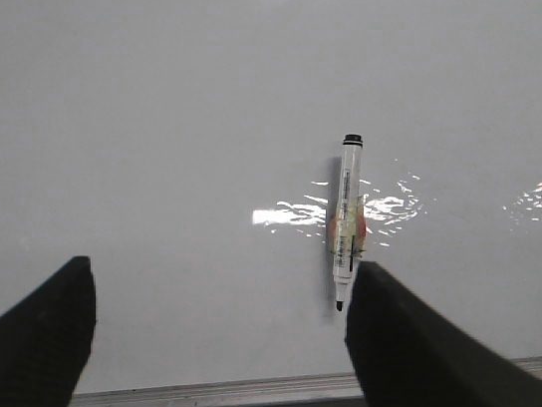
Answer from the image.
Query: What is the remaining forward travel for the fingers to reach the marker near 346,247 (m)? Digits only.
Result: 0.232
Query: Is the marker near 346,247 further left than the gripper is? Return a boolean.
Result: false
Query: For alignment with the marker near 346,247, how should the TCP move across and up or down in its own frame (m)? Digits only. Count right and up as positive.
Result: [0.098, -0.130]
